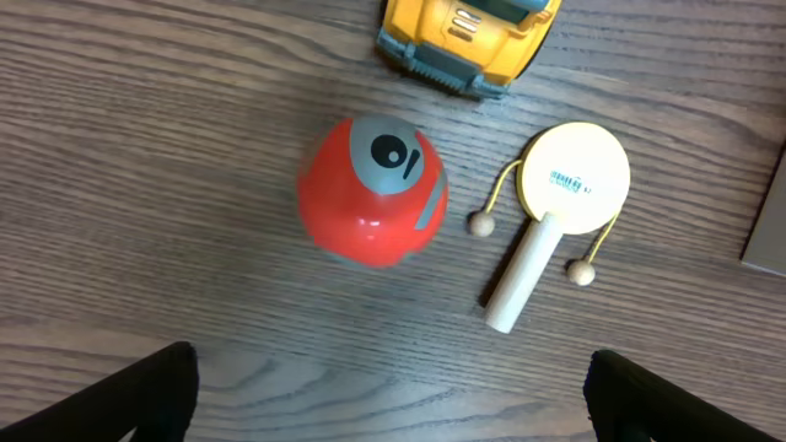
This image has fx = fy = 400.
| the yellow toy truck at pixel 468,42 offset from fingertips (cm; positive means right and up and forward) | 3, 7, 8 |
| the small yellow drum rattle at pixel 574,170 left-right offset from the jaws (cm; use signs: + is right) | 8 |
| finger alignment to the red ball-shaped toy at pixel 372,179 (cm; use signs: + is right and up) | -1, 3 |
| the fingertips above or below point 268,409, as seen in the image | above |
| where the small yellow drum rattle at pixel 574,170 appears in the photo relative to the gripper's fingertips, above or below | above |
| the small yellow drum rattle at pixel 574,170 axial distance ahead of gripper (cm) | 10 |
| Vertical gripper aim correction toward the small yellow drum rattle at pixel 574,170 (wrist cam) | up |
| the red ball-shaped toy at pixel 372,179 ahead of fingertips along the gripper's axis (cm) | 5 |
